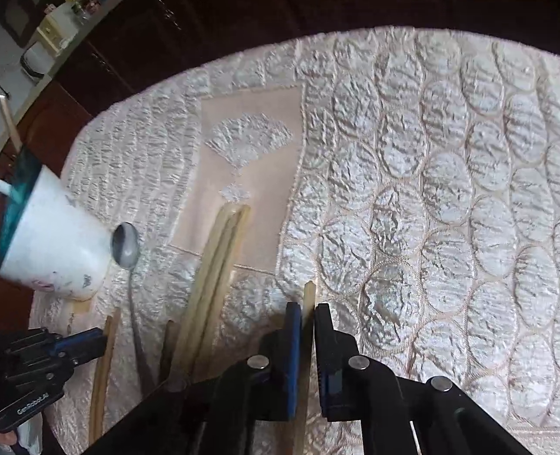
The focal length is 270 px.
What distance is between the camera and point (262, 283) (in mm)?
155

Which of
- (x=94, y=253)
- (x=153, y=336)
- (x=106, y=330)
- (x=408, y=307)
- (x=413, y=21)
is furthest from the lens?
(x=413, y=21)

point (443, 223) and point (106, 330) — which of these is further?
point (106, 330)

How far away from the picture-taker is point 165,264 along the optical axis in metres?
0.194

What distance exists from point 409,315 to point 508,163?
4.29 inches

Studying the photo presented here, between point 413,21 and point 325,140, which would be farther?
point 413,21

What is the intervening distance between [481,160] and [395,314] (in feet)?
0.339

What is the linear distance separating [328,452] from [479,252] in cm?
13.0

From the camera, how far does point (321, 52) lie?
160mm

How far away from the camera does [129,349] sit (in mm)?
175

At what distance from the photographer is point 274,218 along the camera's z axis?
17.0cm

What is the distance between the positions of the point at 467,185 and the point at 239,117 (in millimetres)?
169

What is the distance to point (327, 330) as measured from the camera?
10.0 cm

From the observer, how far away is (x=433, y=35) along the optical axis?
124mm

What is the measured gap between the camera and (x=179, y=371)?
14.6cm

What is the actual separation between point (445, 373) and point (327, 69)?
19.5cm

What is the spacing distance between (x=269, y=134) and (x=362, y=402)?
17.5 cm

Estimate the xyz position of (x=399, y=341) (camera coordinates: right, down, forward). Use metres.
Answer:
(0.057, 0.055, 0.112)

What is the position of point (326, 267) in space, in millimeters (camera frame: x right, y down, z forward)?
(26, 22, 144)

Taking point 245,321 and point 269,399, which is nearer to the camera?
point 269,399

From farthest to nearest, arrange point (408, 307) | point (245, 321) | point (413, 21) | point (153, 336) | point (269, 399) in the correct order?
1. point (413, 21)
2. point (153, 336)
3. point (245, 321)
4. point (408, 307)
5. point (269, 399)

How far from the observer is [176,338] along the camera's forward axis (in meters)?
0.161

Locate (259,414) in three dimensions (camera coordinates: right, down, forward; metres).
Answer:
(-0.007, 0.056, 0.066)
